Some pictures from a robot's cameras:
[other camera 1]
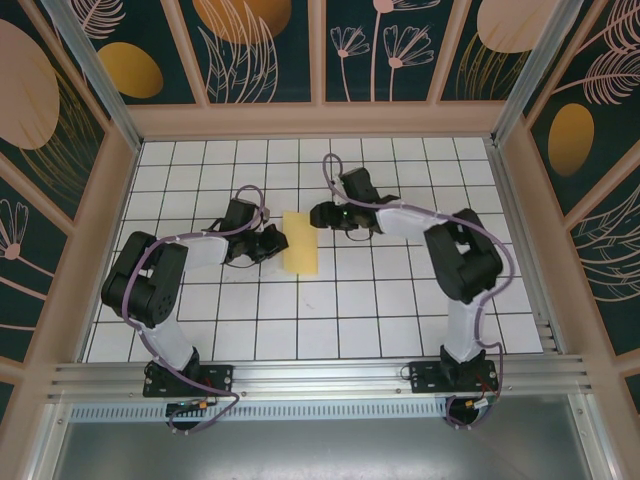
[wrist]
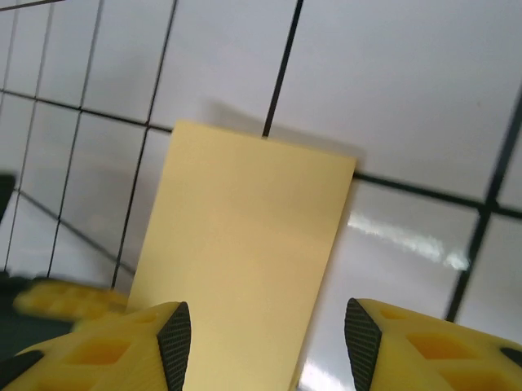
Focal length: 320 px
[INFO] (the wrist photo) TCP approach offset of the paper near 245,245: 0.063 metres.
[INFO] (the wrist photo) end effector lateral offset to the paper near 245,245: 0.010 metres left.
